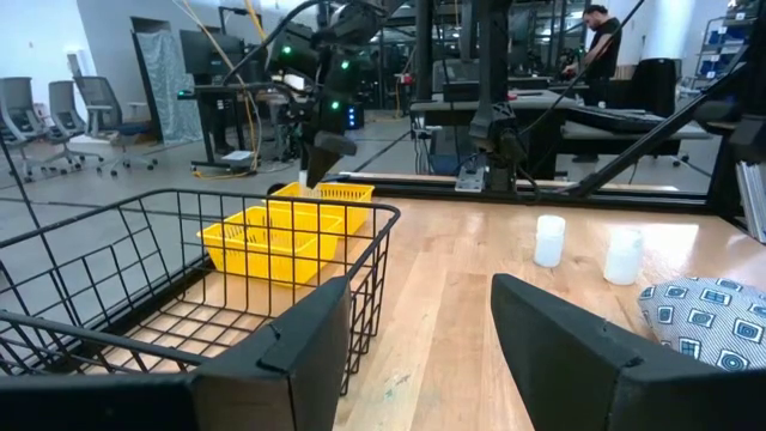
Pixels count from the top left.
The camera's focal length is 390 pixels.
Is the yellow basket seen at [241, 268] at a distance of less than 180 mm from the tips of the gripper fingers?

no

Is the small white bottle seen at [552, 225] positioned to the left or right of the gripper in this frame?

right

How far is it, along the gripper's heading, from the fingertips to the small white bottle seen at [552, 225]? I need it in mm. Leave out the unit.

372

